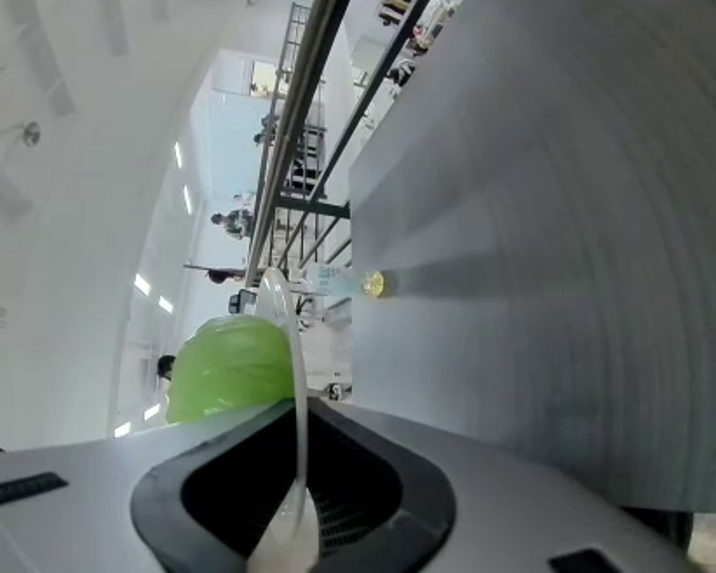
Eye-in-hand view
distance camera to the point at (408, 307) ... 53.0 centimeters
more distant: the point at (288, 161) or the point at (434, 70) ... The point at (288, 161)
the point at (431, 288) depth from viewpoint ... 47.7 centimeters
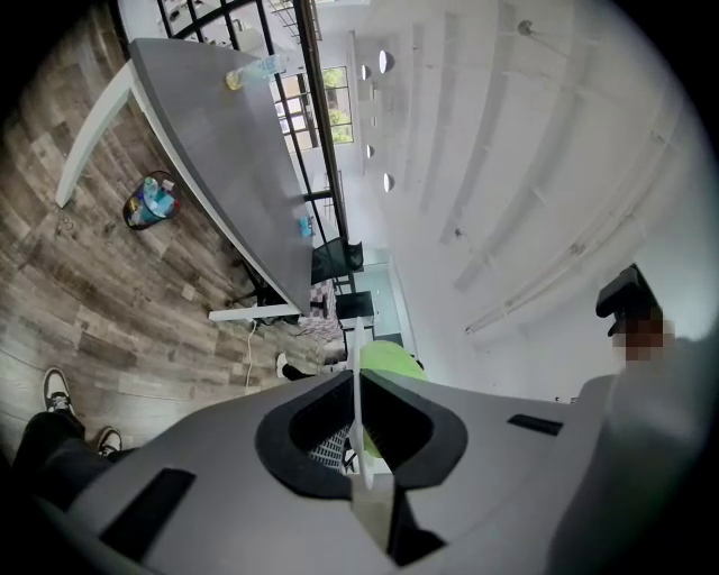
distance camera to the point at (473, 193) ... 281.7 centimeters
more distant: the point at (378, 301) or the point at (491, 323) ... The point at (378, 301)
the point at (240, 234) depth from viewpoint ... 40.4 centimeters
